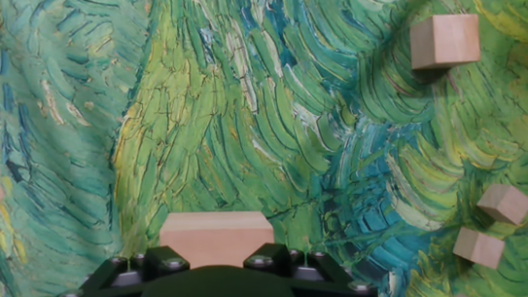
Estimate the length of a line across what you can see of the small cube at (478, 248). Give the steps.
Physical size ≈ 1.9 cm
Endpoints: (474, 261), (483, 234)
Apparent size = √((483 − 474)² + (261 − 234)²) = 28 px
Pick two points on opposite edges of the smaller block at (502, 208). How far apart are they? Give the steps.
Physical size ≈ 2.5 cm
Endpoints: (495, 219), (516, 189)
Apparent size = √((516 − 495)² + (219 − 189)²) = 37 px
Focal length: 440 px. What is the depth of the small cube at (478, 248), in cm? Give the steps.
Distance = focal length × physical size / apparent size = 440 × 1.9 / 28 = 29.9 cm
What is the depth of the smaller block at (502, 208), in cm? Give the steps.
Distance = focal length × physical size / apparent size = 440 × 2.5 / 37 = 29.7 cm
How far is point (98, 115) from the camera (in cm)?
28.6
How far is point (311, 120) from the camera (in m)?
0.300
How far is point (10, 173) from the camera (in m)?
0.280
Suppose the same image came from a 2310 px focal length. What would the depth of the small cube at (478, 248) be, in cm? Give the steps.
Distance = focal length × physical size / apparent size = 2310 × 1.9 / 28 = 156.8 cm
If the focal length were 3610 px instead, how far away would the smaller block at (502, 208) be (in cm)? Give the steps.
Distance = focal length × physical size / apparent size = 3610 × 2.5 / 37 = 243.9 cm
